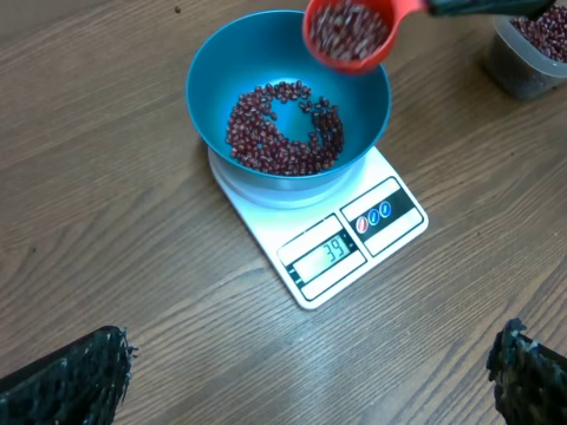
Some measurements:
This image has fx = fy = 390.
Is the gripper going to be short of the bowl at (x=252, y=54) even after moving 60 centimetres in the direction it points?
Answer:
No.
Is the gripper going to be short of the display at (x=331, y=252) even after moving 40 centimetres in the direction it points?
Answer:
No.
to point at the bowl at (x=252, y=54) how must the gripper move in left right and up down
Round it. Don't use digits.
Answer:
Left: six centimetres, up: five centimetres.
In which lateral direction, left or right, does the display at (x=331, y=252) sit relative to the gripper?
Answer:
Right.
